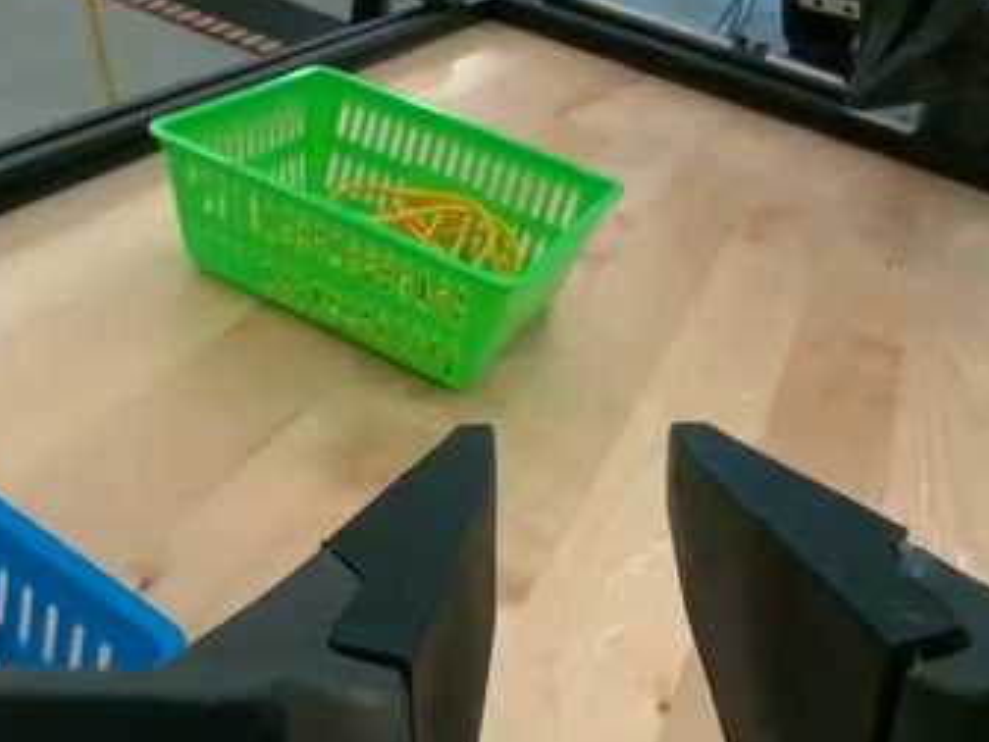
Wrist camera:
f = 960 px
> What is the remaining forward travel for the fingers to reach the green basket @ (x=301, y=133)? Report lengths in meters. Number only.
0.326
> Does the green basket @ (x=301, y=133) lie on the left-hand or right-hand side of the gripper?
left
